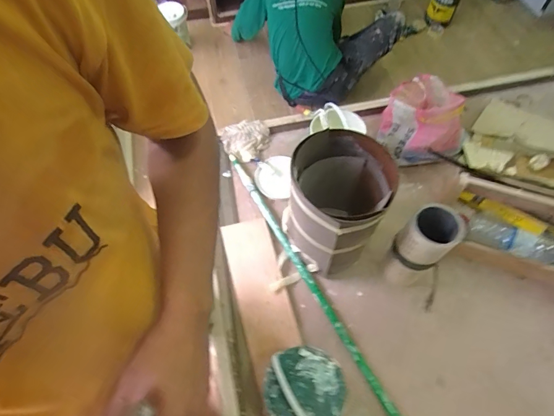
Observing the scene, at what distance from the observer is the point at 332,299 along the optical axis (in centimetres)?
108.2

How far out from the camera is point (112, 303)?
330 millimetres

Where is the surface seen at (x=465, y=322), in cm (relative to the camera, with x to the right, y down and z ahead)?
(52.8, 32.0, 100.7)

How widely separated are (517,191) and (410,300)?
434mm

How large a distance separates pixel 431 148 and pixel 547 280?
52.7 centimetres

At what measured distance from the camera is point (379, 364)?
1005mm

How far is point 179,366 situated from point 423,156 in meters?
1.11

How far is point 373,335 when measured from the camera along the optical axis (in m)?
1.03

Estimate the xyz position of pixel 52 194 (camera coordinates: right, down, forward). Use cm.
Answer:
(-14.2, -0.8, 22.8)

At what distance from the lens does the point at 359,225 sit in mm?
796

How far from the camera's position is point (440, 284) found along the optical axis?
107.5 cm

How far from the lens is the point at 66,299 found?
0.29m

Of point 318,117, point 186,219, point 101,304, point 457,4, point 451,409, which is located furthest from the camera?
point 457,4

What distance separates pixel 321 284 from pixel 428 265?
0.31m

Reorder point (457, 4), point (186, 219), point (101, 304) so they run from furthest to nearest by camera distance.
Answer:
point (457, 4)
point (186, 219)
point (101, 304)

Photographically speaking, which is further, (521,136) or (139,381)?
(521,136)

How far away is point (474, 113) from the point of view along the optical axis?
1.49 metres

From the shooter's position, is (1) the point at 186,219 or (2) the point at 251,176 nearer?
(1) the point at 186,219

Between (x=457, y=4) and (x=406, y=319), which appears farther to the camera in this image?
(x=457, y=4)

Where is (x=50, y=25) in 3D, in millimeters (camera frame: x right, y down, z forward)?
(-123, -99, 195)

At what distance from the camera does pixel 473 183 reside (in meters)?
1.03

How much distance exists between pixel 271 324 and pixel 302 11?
1.36 m

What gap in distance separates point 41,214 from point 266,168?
1056mm
